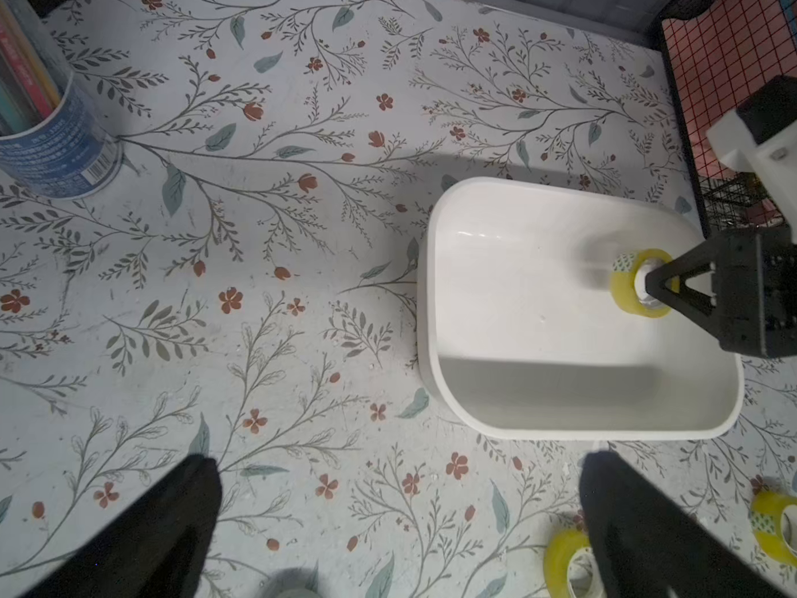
Would the yellow roll at (x=787, y=532) remain out ahead of the end effector after it moves 6.8 cm forward? Answer yes or no. Yes.
How far left/right must the TCP travel to sit in line with the yellow roll at (x=787, y=532)? Measured left/right from the fingertips, the yellow roll at (x=787, y=532) sits 32.9 cm right.
How much should the hand move up or down, in its own frame, to line up with the yellow roll at (x=787, y=532)? To line the gripper up with the yellow roll at (x=787, y=532) in its own frame, it must move 25.3 cm down.
